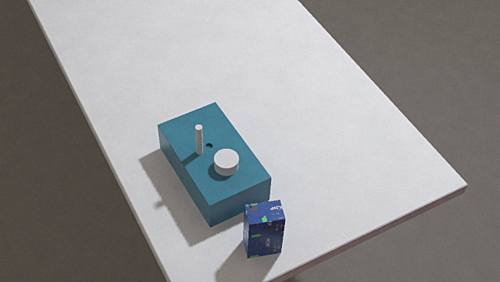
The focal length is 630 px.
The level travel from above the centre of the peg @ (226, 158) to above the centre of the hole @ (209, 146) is 0.05 m.
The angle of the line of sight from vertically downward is 40°.
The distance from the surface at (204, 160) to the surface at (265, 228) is 0.18 m.
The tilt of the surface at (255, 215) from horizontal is 0°.
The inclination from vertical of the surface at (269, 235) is 0°.
